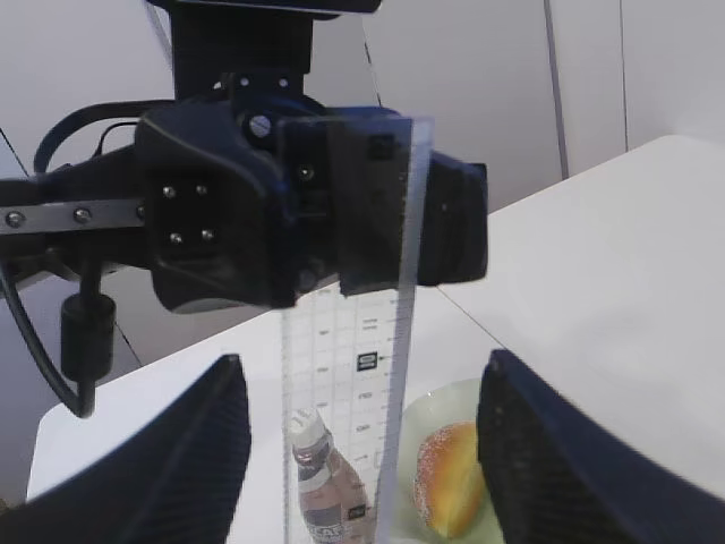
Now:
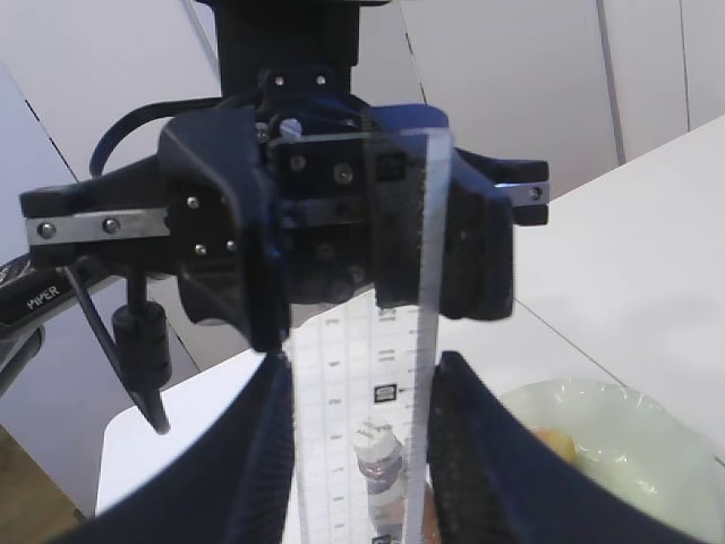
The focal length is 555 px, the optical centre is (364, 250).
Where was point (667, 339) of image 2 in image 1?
[590, 342]
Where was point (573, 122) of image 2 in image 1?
[522, 138]
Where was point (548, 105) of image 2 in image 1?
[499, 120]
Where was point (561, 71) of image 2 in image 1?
[512, 88]
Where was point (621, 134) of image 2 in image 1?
[566, 151]
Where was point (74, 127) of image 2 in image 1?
[24, 115]
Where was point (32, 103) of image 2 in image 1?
out of view
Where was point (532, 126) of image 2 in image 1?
[484, 139]
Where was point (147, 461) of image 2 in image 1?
[85, 453]
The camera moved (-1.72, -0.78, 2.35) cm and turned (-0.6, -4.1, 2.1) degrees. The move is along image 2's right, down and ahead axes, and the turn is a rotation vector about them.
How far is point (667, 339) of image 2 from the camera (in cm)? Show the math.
Same point in image 1: (590, 342)
Lens distortion: small
With the camera's turn undone = (590, 342) rotated by (0.6, 4.1, -2.1) degrees = (641, 330)
Disparity in x = 641 − 667 = -26 px
Pixels from centre = 641 − 364 = 277 px
Depth = (focal length × move right − pixels from centre × move ahead) ÷ disparity = (555 × (-1.72) − 277 × 2.35) ÷ (-26) = (-954.6 − 650.95) ÷ (-26) = -1605.55 ÷ (-26) = 61.8 cm
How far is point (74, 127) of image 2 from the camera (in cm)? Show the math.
Same point in image 1: (24, 115)
Lens distortion: small
With the camera's turn undone = (24, 115) rotated by (0.6, 4.1, -2.1) degrees = (71, 126)
Disparity in x = 71 − 74 = -3 px, too small to triangulate
Depth ≈ 110.5 cm
